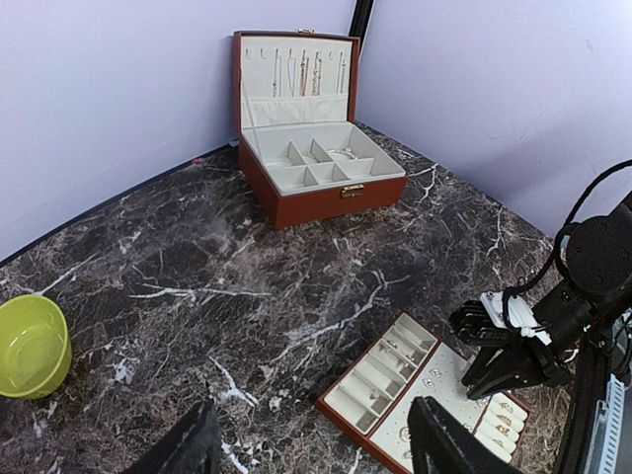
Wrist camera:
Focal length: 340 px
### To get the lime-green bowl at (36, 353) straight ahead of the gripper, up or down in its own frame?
down

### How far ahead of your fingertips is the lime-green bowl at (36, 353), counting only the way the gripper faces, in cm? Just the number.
12.9

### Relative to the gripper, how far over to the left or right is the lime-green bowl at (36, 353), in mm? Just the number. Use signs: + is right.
-293

